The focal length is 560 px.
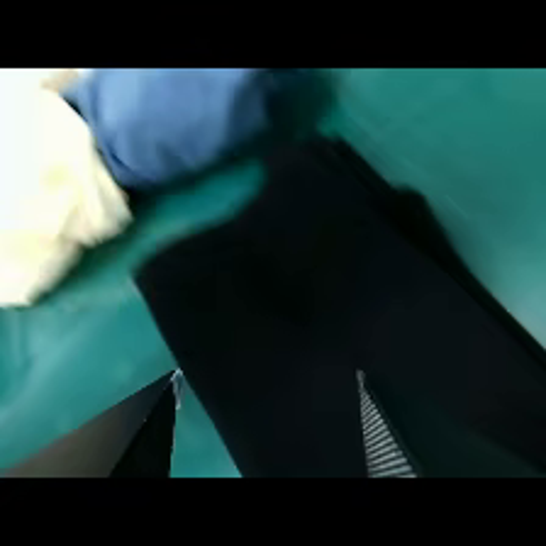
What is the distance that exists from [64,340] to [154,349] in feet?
0.337

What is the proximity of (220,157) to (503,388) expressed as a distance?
286 mm

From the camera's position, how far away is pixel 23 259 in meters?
0.505

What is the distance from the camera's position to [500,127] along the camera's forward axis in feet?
1.038

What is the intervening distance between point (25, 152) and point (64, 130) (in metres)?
0.041

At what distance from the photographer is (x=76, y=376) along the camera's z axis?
442mm

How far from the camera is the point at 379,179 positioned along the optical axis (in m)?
0.354

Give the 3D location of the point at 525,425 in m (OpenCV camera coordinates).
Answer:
(0.128, 0.054, 0.250)

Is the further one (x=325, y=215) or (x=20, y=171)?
(x=20, y=171)

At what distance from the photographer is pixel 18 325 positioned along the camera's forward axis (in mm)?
509

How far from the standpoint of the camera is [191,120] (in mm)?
441

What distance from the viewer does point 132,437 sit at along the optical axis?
0.120 meters

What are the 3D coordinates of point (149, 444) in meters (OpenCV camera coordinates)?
(-0.021, 0.034, 0.133)

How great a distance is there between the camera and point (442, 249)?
1.024 feet

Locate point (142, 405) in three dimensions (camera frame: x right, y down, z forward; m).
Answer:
(-0.023, 0.025, 0.138)

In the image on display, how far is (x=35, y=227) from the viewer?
495mm

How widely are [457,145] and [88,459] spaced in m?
0.298

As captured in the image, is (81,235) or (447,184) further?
(81,235)

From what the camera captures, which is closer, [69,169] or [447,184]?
[447,184]

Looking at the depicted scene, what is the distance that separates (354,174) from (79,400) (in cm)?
26.3

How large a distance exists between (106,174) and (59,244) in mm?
76
